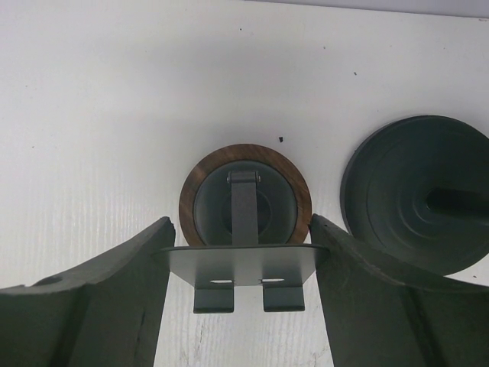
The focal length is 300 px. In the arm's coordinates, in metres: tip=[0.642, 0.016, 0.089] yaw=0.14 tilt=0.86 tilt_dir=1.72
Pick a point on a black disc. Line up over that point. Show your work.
Black disc: pixel (415, 199)
Going straight down, the gripper lands at: (242, 222)
Error right in the image ≈ 0.113 m
Error up in the image ≈ 0.007 m
Image right, in the arm's axes = (cos(yaw), sin(yaw)) = (cos(0.14), sin(0.14)) = (0.990, 0.140)
Image up, in the arm's axes = (-sin(yaw), cos(yaw)) = (-0.140, 0.990)
Move = error right × image right + error up × image up = 0.113 × (0.990, 0.140) + 0.007 × (-0.140, 0.990) = (0.111, 0.023) m
Target = tip + move = (0.642, 0.016) + (0.111, 0.023) = (0.753, 0.039) m
Distance to move = √(0.111² + 0.023²) = 0.113 m
Lined up before the move (within 0.02 m)? 0.113 ≥ 0.02, so no
